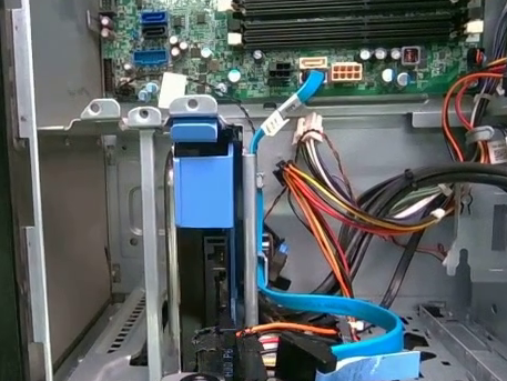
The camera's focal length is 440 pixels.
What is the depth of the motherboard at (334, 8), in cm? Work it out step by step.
True size ≈ 23.3 cm
Edges: (100, 8), (483, 8)
Size in pixels = 483 − 100 = 383 px
Distance from the camera = focal length × true size / size in pixels = 440 × 23.3 / 383 = 26.8 cm
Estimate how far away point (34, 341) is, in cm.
16.4
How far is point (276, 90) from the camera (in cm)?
29.0
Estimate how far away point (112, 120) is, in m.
0.167
